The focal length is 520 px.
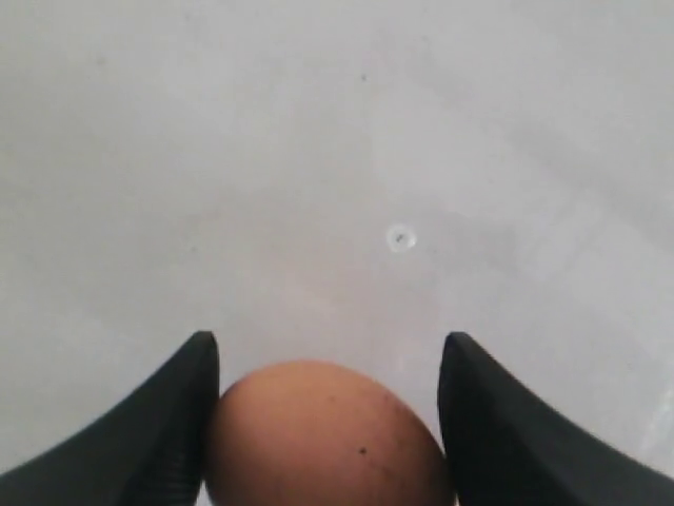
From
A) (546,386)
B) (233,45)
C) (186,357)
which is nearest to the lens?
(186,357)

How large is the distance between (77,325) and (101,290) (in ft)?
0.042

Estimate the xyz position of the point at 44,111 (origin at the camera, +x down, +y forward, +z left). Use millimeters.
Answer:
(-31, 134, 74)

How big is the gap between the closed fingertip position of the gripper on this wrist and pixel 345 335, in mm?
30

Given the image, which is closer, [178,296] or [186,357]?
[186,357]

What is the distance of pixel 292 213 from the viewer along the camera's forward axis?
0.141 meters

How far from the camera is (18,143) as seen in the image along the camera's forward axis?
0.135 m

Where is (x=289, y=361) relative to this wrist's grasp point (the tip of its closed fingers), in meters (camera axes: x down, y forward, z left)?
(0.006, 0.032, 0.013)

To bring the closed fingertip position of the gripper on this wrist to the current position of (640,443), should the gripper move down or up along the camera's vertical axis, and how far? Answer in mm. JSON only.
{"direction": "down", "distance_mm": 33}

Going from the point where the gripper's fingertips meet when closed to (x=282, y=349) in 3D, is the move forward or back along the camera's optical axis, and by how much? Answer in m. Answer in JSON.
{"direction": "forward", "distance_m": 0.030}

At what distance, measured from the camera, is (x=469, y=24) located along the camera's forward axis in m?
0.131

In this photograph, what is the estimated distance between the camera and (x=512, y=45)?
0.132 metres

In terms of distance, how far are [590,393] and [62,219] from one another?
0.519 ft

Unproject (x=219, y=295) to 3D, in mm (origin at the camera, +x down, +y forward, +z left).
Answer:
(18, 146, 33)

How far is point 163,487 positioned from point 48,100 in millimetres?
99

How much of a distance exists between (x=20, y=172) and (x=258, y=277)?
0.068 meters

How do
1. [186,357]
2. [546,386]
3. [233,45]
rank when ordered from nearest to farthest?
[186,357], [233,45], [546,386]

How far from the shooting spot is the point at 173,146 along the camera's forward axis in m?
0.136

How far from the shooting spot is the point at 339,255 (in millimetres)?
144

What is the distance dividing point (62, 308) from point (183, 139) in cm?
5.9

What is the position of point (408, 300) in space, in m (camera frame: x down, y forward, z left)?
(0.020, 0.148, -0.021)

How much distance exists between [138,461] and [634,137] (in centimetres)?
13.7

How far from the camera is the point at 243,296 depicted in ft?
0.480

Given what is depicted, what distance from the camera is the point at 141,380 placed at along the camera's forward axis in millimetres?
151

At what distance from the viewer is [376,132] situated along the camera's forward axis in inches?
5.38
